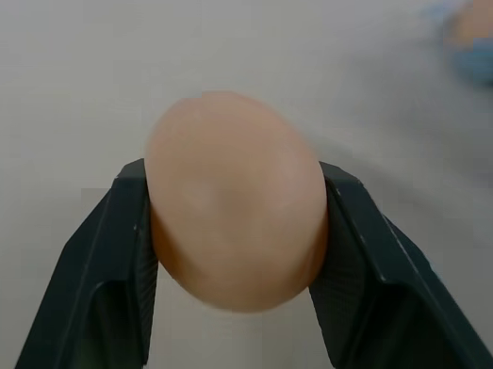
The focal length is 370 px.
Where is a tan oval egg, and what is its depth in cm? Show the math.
Location: (236, 183)
Opposite edges: (152, 210), (325, 192)
Apparent size = sqrt((325 - 152)^2 + (210 - 192)^2) = 174 px
Physical size ≈ 3.4 cm
Depth = focal length * physical size / apparent size = 370 * 3.4 / 174 = 7.2 cm
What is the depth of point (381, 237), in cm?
6.3
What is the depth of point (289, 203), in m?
0.07
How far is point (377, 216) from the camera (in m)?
0.07
